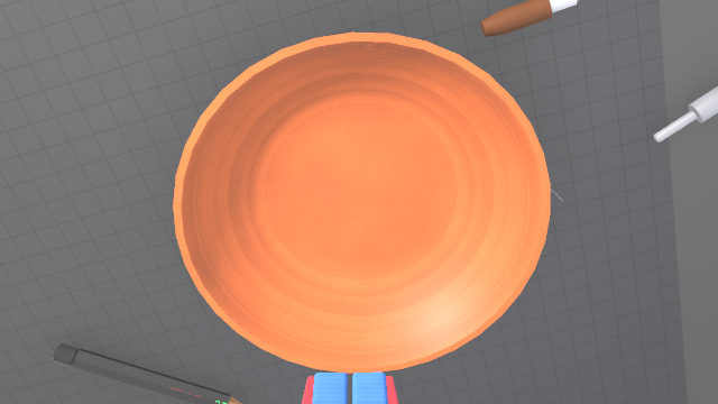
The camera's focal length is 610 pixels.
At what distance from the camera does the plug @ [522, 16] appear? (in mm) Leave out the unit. 228
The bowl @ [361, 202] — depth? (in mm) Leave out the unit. 263
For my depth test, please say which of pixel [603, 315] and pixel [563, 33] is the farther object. pixel [603, 315]
